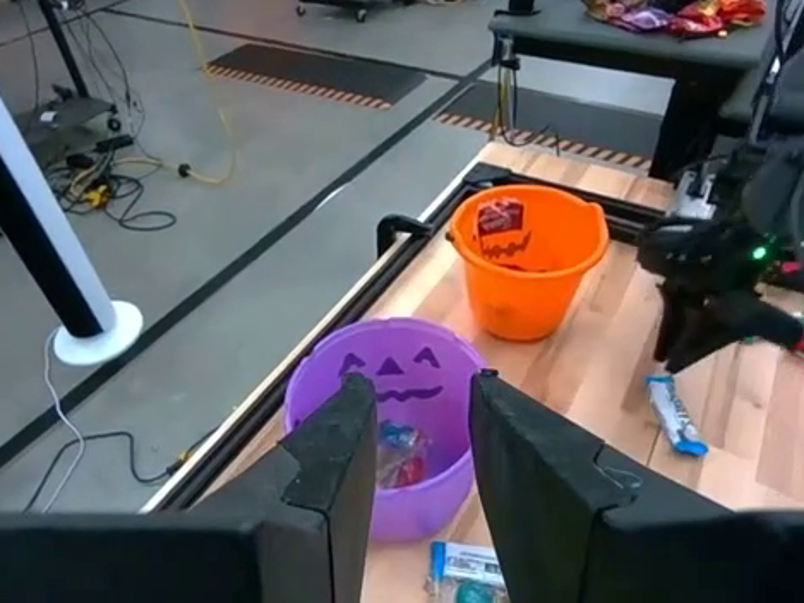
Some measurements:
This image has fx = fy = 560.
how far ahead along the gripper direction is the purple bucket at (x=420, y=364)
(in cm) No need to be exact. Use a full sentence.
Measured along the approach axis, the fingertips are short of the purple bucket at (x=420, y=364) by 40 cm.

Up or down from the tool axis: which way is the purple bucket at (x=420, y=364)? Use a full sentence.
In the gripper frame, pointing straight at the purple bucket at (x=420, y=364) requires the gripper to move down.

